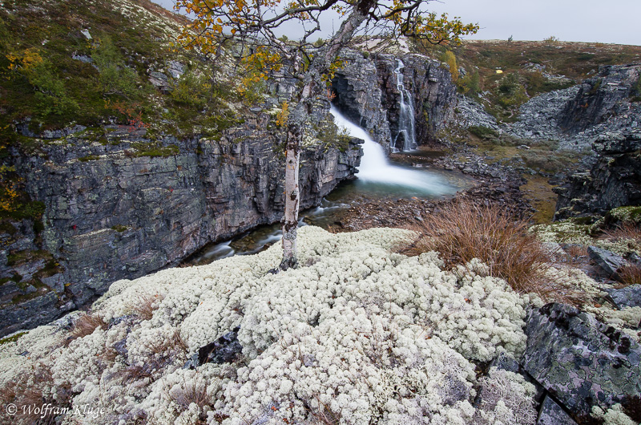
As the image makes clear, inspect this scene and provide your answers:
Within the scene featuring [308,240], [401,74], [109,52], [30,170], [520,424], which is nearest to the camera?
[520,424]

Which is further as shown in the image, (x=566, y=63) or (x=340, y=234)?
(x=566, y=63)

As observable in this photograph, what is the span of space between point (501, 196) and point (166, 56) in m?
33.1

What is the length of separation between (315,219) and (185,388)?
57.6ft

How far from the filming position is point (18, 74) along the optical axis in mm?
13586

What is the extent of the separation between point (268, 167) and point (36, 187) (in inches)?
478

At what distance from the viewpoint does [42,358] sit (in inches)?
242

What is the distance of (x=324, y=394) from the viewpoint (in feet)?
10.4

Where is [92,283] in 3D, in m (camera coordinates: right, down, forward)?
(-11.50, 3.58, 13.01)

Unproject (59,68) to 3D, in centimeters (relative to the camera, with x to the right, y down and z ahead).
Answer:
(-1549, -854, 1531)

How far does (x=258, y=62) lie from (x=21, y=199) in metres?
14.3

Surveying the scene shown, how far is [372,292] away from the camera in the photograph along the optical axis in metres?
4.87

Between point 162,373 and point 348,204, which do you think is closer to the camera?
point 162,373

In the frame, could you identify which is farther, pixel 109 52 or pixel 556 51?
pixel 556 51

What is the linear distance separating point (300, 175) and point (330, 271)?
16.0 metres

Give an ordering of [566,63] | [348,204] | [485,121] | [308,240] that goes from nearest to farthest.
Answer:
[308,240] → [348,204] → [485,121] → [566,63]

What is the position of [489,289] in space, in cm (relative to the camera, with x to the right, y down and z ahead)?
(289, 131, 442)

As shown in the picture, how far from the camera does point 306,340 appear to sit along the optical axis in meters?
3.90

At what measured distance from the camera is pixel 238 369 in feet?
12.8

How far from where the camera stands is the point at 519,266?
470cm

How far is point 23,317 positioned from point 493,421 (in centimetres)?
1732

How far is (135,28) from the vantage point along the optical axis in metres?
22.2

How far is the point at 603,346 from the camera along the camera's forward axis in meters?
2.95
